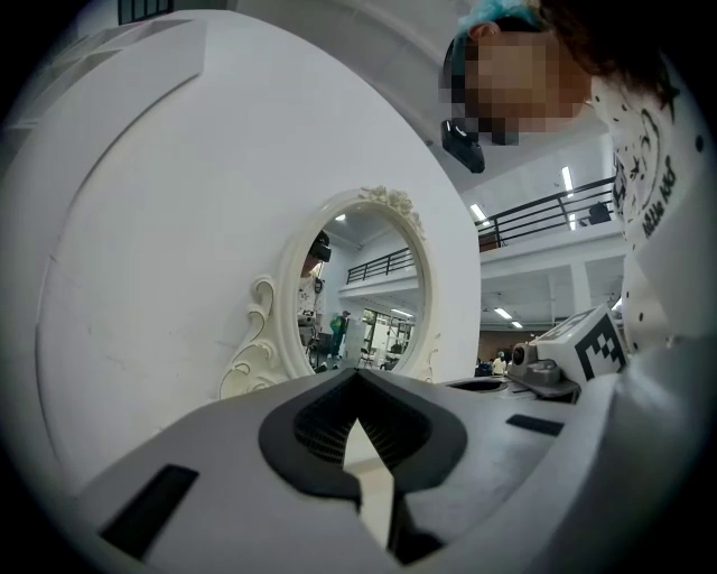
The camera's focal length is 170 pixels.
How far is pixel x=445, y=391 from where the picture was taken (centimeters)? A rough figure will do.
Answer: ~7cm
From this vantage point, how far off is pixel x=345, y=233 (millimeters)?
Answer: ~465mm
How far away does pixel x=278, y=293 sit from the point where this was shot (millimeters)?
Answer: ~323mm
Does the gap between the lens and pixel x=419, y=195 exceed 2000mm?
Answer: Nope
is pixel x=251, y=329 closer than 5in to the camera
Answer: Nope
